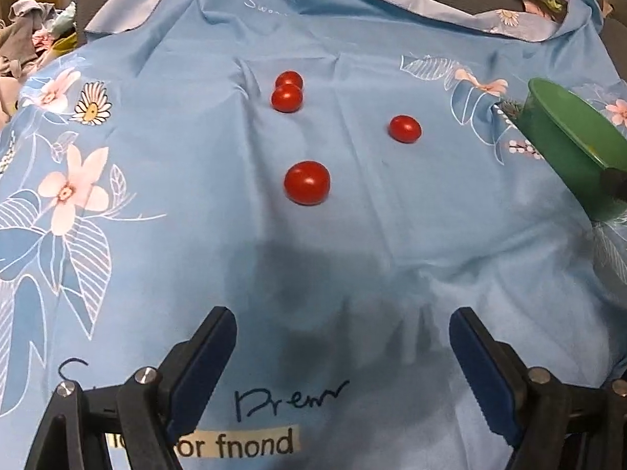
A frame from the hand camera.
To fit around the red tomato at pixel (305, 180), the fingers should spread 31 millimeters.
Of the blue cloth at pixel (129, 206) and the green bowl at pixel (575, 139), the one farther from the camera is the green bowl.
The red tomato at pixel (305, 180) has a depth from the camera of 204 millimeters.
